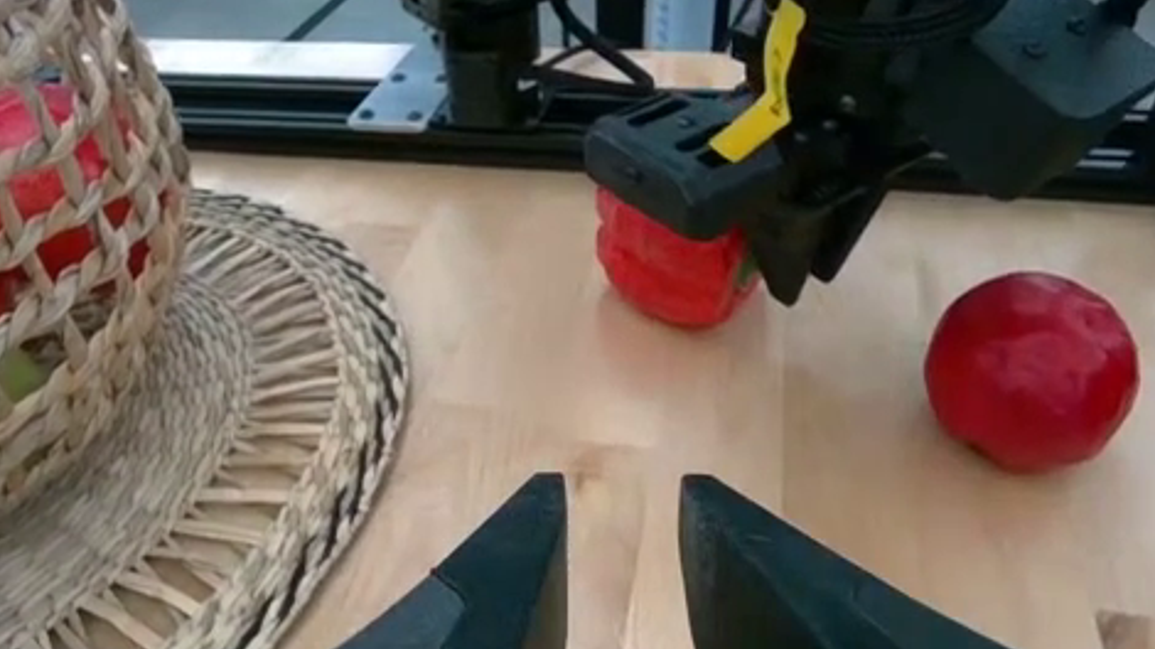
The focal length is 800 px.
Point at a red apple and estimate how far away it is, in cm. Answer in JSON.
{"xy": [1030, 362], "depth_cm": 25.5}
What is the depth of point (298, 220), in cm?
42.7
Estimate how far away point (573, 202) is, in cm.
43.1
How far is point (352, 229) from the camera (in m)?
0.426
